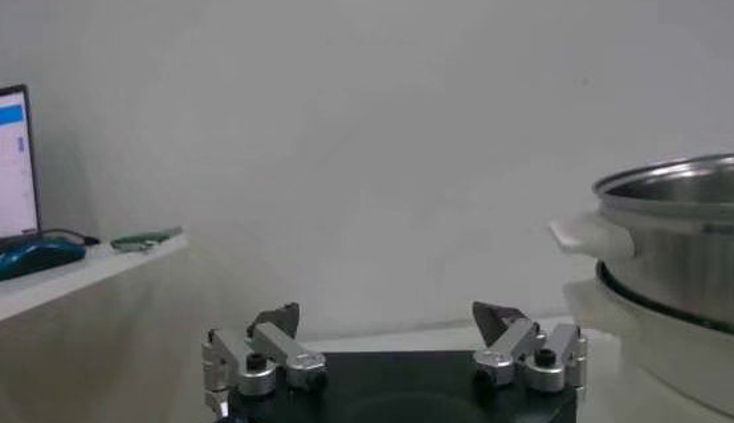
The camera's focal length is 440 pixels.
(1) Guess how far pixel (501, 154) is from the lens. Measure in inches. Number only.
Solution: 24.2
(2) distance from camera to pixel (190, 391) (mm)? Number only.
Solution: 742
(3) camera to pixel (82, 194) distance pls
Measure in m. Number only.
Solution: 0.718
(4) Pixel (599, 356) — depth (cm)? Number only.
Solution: 50.6
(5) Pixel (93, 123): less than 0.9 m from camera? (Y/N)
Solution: Y
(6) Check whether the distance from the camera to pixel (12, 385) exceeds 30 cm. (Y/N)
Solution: Y
